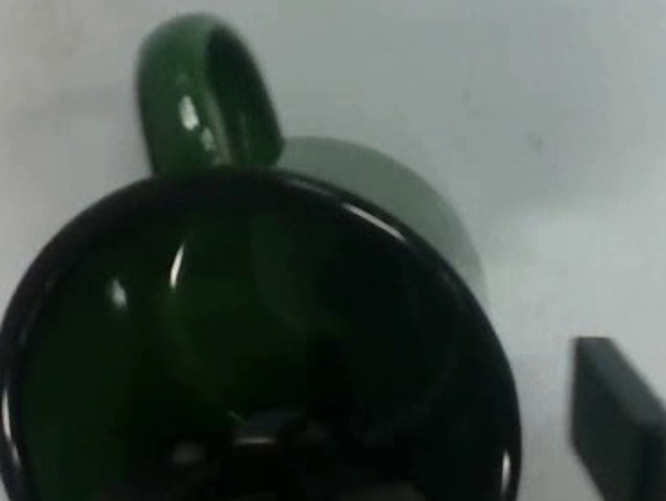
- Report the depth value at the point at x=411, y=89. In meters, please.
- About 0.255 m.
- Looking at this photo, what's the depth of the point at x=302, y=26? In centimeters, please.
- Maybe 25.5 cm.
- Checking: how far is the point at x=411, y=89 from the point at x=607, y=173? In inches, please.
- roughly 1.9 in
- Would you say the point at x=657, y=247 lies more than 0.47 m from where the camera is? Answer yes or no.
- no
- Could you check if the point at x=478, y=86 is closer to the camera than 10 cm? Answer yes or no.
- no
